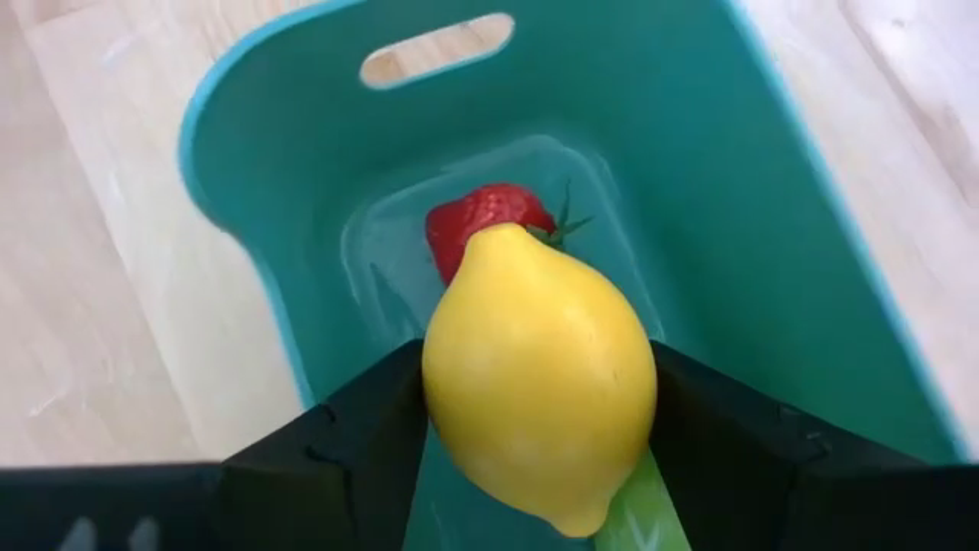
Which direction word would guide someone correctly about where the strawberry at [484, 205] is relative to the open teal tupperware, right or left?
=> right
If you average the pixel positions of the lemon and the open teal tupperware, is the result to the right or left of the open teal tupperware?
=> right
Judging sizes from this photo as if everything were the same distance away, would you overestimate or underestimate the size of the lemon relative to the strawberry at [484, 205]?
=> overestimate
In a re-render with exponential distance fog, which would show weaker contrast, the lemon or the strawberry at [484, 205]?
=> the strawberry
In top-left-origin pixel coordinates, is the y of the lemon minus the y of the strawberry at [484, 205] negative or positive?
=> positive
